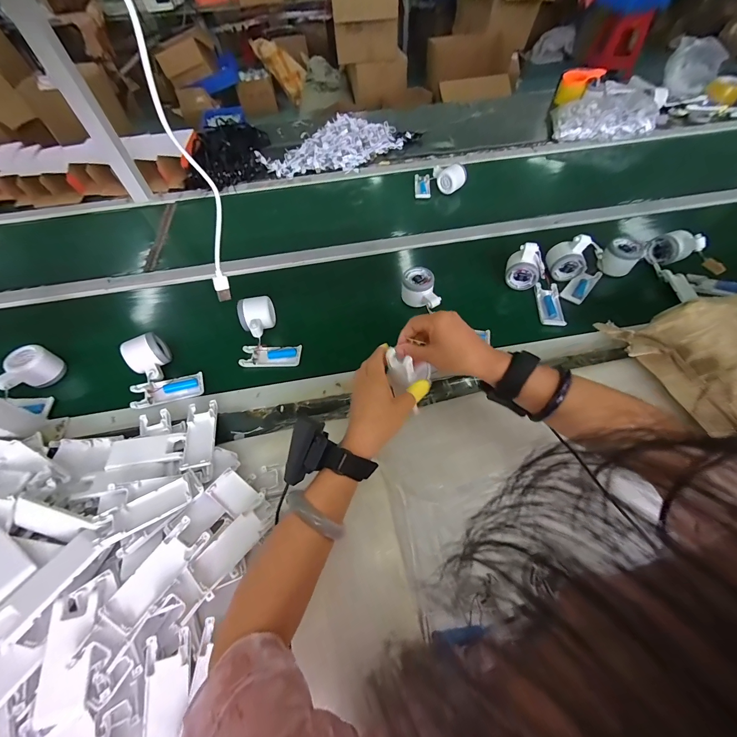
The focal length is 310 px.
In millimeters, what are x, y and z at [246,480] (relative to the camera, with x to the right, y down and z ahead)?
(-163, 149, 418)

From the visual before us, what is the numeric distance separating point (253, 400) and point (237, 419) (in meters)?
0.041

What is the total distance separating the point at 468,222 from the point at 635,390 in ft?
1.997

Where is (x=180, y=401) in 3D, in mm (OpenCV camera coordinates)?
(-300, 53, 502)

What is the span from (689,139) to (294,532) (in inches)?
61.72

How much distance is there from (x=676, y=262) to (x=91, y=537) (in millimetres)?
1048

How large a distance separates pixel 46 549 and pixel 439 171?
100.1 cm

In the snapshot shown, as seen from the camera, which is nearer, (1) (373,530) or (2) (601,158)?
(1) (373,530)

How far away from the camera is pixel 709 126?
0.955 meters

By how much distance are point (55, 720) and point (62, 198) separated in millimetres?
1131

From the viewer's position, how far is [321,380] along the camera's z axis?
0.529 meters

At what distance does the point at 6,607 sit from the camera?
31.5cm

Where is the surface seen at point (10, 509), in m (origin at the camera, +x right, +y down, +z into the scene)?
(-0.425, 0.167, 0.373)

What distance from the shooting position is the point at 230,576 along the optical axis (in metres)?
0.360

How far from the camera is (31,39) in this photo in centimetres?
60.1

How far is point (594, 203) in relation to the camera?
1.095 metres

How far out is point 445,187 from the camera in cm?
80.4

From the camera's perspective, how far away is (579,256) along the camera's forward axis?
23.04 inches

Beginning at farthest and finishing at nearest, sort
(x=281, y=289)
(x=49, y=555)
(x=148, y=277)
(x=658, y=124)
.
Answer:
(x=658, y=124) > (x=281, y=289) > (x=148, y=277) > (x=49, y=555)

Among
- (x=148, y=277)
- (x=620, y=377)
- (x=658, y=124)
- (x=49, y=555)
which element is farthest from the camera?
(x=658, y=124)

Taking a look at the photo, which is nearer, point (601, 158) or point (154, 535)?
point (154, 535)

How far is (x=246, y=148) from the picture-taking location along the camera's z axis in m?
0.984

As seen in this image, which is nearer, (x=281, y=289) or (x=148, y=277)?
(x=148, y=277)
